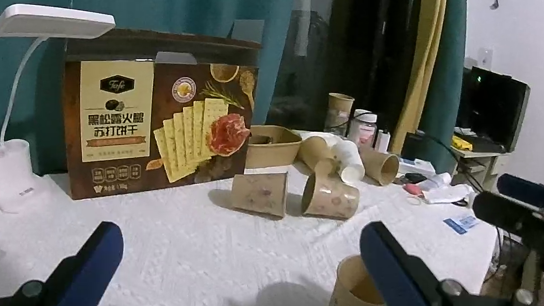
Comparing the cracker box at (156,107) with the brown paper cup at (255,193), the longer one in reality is the cracker box.
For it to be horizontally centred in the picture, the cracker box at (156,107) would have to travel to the right.
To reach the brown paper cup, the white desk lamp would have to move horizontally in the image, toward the right.
